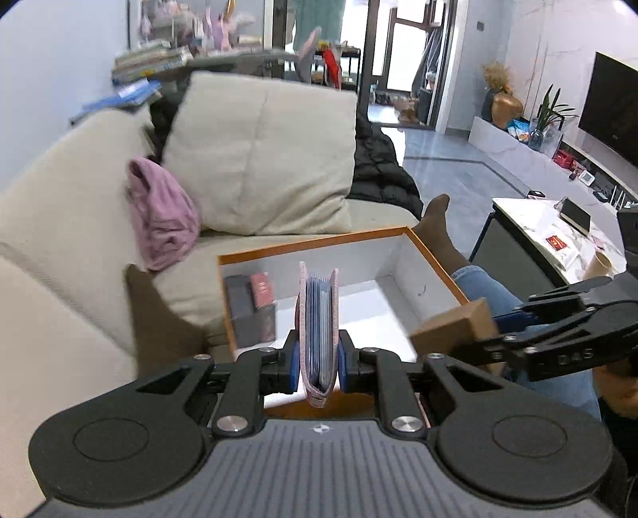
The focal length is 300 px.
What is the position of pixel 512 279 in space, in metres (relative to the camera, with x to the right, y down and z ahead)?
(0.608, 0.036, 0.804)

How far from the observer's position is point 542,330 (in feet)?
0.476

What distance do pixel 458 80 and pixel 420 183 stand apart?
1440 millimetres

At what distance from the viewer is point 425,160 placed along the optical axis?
6.772 ft

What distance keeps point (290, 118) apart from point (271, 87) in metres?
0.110

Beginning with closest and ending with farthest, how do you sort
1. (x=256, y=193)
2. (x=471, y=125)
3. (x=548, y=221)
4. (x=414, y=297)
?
1. (x=414, y=297)
2. (x=256, y=193)
3. (x=548, y=221)
4. (x=471, y=125)

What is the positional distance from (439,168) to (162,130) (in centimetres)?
189.7

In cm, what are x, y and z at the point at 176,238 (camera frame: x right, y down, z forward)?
(-26.2, -5.5, 50.2)

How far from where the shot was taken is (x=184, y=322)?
0.404 meters

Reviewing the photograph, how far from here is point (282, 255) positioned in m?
0.405

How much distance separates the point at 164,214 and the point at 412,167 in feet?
6.110

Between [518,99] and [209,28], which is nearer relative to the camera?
[209,28]

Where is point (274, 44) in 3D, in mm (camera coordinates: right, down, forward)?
(-346, -1694, 1777)

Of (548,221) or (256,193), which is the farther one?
(548,221)

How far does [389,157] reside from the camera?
29.84 inches

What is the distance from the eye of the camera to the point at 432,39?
2.596 m

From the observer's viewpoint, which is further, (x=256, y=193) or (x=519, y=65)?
(x=519, y=65)

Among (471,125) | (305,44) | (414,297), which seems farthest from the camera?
(471,125)

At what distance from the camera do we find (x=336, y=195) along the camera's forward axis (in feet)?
1.983

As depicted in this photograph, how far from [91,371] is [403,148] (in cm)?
243.3

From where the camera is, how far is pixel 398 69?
10.179 feet

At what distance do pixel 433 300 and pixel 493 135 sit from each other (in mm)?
2565

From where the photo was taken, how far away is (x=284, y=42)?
71.40 inches
